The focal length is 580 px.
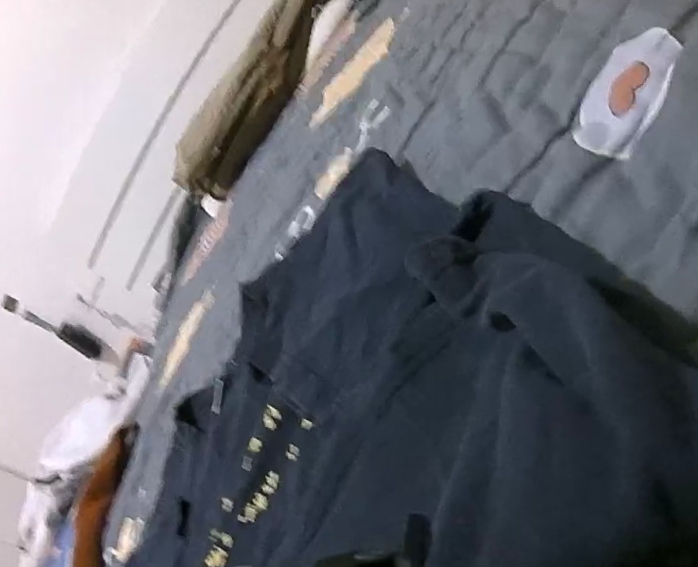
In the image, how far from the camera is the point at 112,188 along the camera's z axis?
1833 millimetres

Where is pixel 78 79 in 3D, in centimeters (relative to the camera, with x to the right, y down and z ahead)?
(-89.5, -69.0, 171.8)

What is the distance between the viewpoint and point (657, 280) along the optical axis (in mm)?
159

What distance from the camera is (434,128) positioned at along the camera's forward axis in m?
0.405

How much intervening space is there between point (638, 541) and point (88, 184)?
2.009 meters

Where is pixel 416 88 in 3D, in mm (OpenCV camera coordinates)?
(53, -171, 496)

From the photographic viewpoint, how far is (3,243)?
190.5cm

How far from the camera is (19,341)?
6.772 ft

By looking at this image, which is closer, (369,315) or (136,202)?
(369,315)

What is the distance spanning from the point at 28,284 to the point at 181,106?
2.887 feet

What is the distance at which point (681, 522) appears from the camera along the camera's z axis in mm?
82

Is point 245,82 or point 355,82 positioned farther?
point 245,82

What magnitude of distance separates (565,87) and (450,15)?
0.309 metres

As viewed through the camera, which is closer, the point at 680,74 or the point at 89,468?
the point at 680,74

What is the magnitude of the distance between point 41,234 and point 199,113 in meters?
0.806

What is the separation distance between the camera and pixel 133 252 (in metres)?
1.919

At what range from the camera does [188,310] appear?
1170 mm
